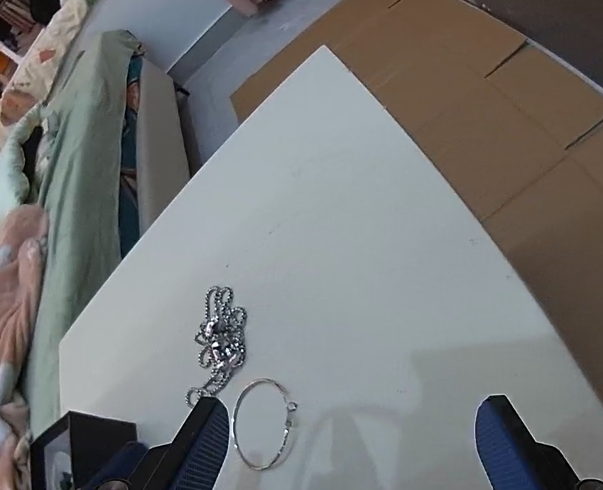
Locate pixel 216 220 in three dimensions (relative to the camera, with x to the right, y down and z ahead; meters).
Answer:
(-0.064, -0.019, 0.324)

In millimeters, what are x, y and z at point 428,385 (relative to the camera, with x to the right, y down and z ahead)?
(52, 58, 169)

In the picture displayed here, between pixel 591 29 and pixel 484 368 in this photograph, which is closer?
pixel 484 368

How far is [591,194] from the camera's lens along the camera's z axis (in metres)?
0.545

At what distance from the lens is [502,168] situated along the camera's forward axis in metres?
0.663

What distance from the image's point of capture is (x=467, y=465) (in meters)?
0.144

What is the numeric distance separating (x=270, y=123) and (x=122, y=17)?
1534mm

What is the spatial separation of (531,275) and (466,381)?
486 millimetres

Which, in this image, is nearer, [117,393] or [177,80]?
[117,393]

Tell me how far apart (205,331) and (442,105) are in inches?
27.49

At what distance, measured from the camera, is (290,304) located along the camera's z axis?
0.241 m

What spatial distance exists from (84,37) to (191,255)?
62.35 inches

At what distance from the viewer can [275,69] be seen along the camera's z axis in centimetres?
127.9

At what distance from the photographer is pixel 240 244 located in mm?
293

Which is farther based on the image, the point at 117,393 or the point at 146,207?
the point at 146,207

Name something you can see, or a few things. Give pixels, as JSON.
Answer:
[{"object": "bangle", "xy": [263, 425]}, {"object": "chain", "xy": [220, 344]}]

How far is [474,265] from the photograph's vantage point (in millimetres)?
175

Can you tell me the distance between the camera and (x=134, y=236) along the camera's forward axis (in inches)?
30.97
